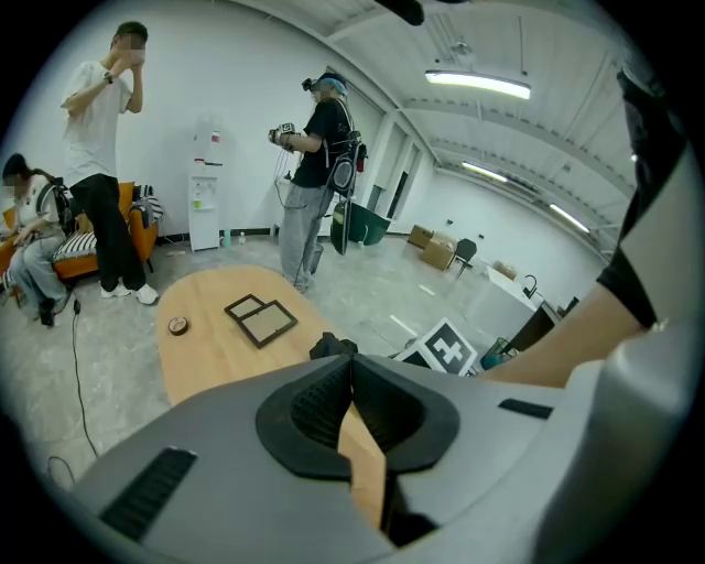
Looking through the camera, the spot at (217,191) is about 116.0 centimeters away.
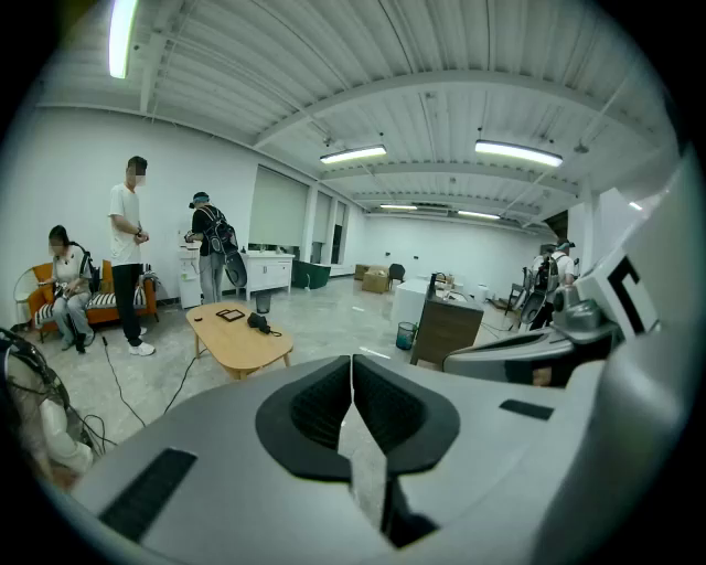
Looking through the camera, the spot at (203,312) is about 103.1 centimeters away.
